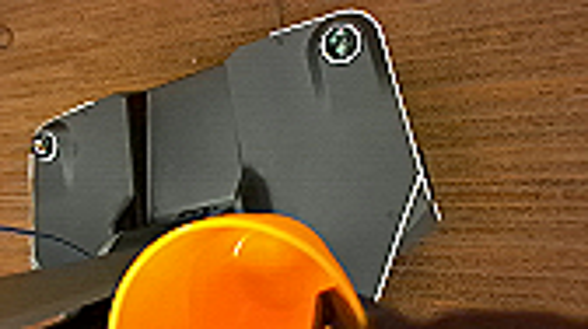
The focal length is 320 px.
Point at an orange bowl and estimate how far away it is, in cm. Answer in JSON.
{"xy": [236, 274], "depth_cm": 16.3}
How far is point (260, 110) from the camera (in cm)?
45.6
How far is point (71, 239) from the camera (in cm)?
53.1
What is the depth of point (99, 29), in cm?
79.3
